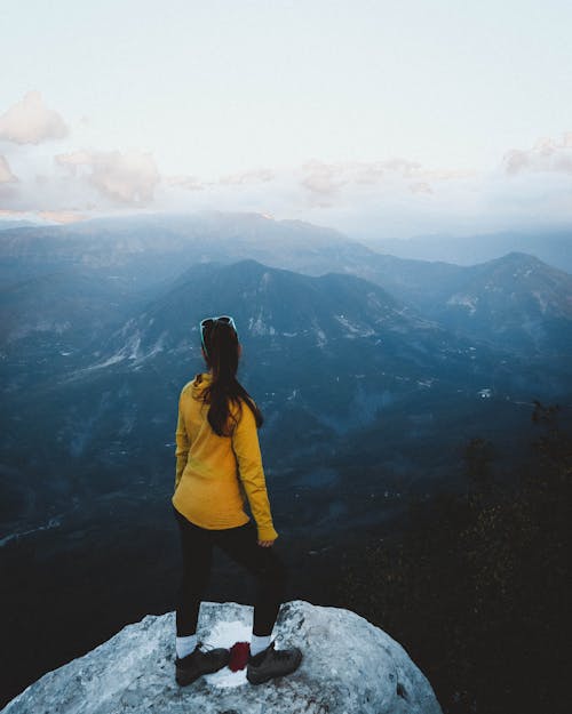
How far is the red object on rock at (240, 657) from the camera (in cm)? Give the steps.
Edge pixels: (239, 642), (235, 672)
Real size ≈ 35.9 cm
Size in pixels = √((239 - 235)² + (672 - 642)²) = 30 px
Focal length ≈ 410 px
Distance = focal length × real size / size in pixels = 410 × 35.9 / 30 = 490.6 cm
